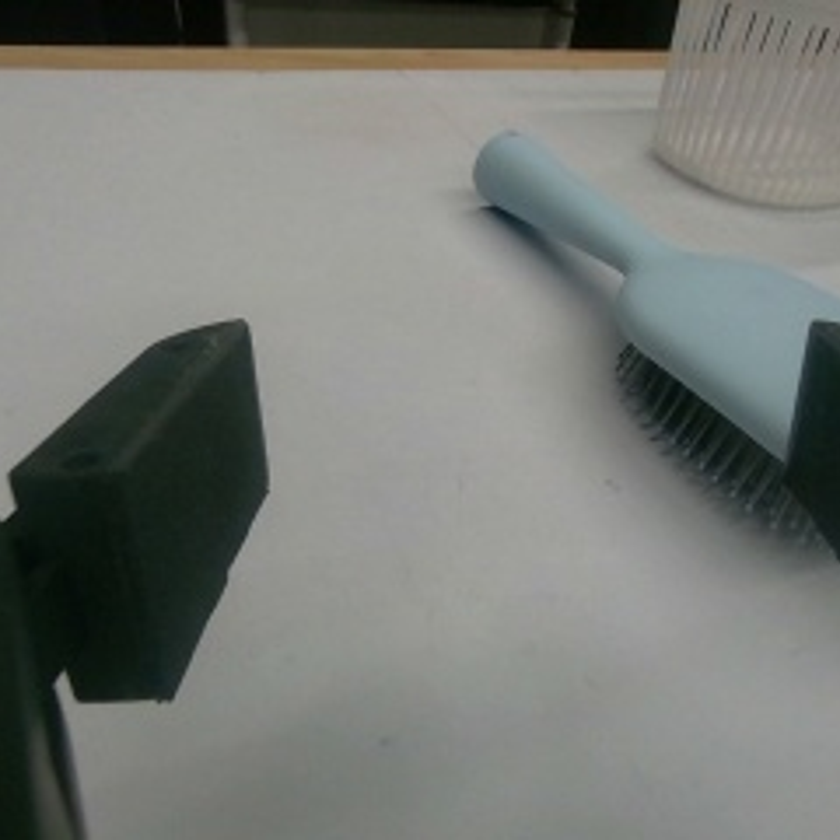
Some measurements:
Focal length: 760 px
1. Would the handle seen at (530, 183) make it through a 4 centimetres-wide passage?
yes
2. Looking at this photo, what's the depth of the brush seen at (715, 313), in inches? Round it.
9 inches
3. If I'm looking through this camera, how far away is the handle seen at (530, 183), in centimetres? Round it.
29 centimetres
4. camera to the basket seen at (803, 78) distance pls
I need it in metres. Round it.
0.33 metres
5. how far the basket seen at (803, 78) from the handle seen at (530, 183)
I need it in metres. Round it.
0.13 metres
